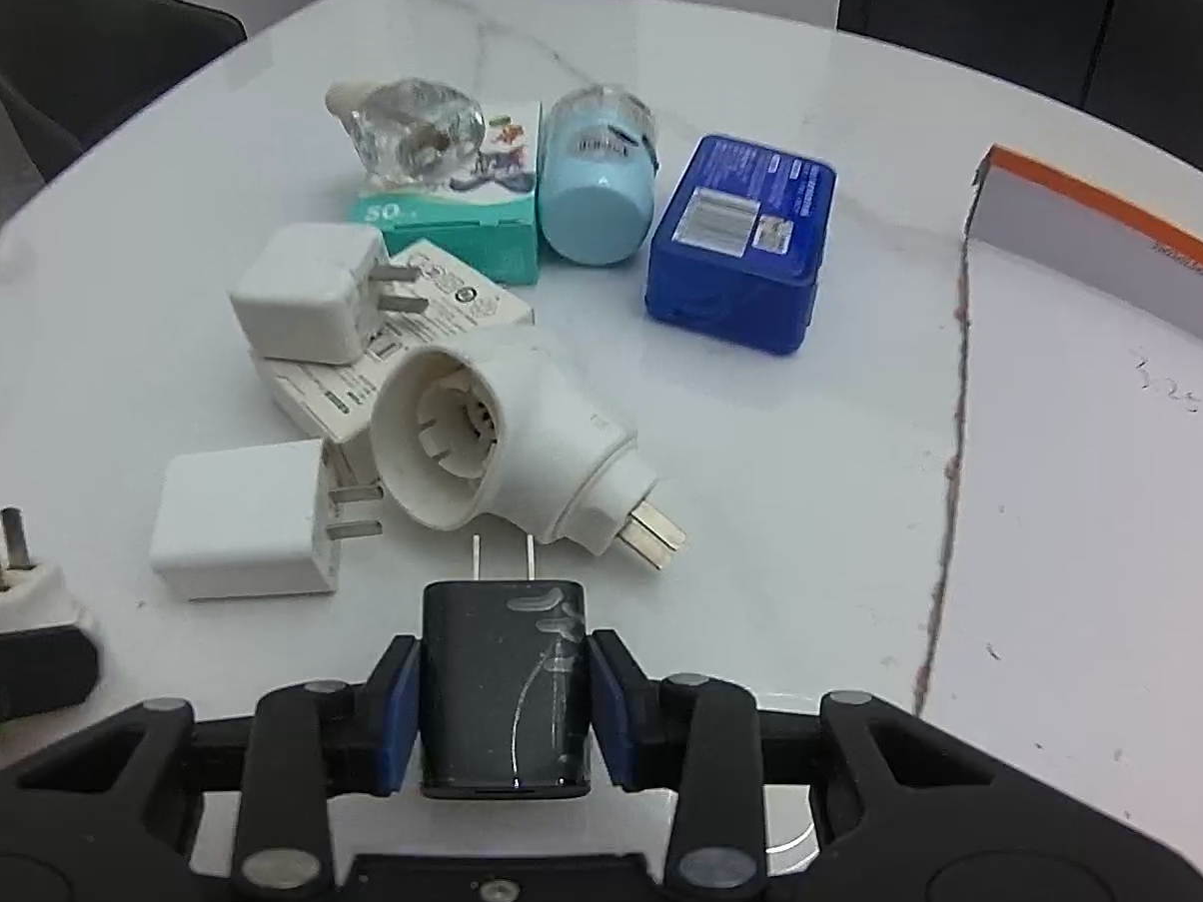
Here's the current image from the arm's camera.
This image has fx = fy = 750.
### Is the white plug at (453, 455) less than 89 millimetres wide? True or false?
true

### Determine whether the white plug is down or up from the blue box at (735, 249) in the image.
down

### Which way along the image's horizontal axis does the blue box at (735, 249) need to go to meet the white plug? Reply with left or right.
left

